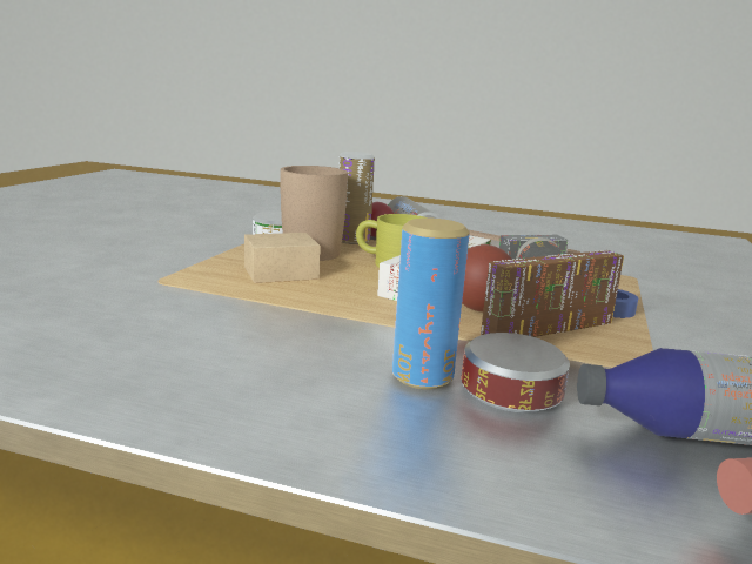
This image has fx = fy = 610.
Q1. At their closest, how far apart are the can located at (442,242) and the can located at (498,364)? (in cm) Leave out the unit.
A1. 0.6

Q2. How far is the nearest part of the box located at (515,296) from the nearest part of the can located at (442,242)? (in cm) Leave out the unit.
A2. 7.9

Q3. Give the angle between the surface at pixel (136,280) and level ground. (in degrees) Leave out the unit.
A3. 0

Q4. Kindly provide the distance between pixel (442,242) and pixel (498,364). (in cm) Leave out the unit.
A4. 10.5

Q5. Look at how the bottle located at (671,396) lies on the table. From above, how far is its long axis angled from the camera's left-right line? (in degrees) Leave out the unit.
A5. 6

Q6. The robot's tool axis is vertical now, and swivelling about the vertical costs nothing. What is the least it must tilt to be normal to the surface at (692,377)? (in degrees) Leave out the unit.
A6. 43

